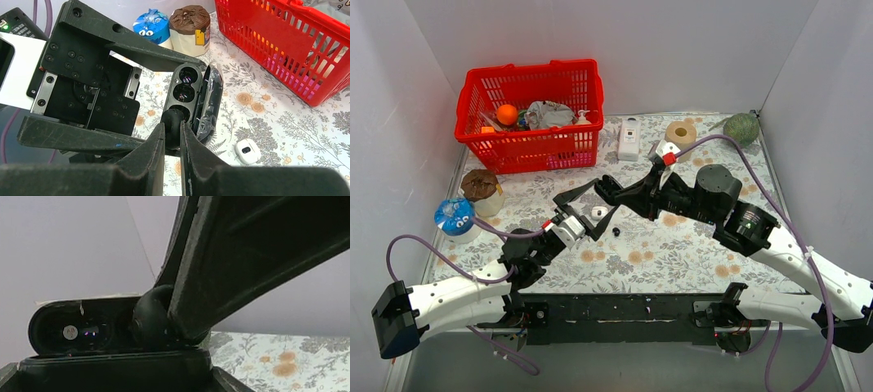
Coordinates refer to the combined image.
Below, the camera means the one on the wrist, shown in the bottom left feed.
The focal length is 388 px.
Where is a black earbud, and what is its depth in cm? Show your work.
Pixel: (150, 313)
Opposite edges: (133, 316), (167, 316)
Size in pixels = 167 − 133 = 34 px
Real size ≈ 1.3 cm
Distance = focal length × real size ÷ size in pixels = 388 × 1.3 ÷ 34 = 14.8 cm
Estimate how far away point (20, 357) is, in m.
0.777
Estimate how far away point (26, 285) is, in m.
0.778
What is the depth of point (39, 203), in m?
0.787
